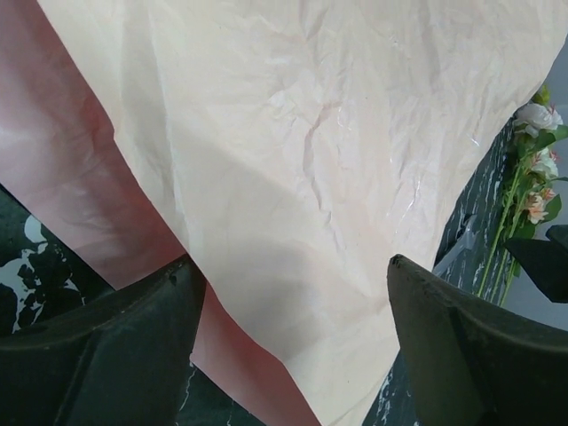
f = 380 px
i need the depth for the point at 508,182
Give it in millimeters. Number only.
656
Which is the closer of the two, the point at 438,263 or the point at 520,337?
point at 520,337
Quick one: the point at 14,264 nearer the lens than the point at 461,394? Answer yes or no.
no
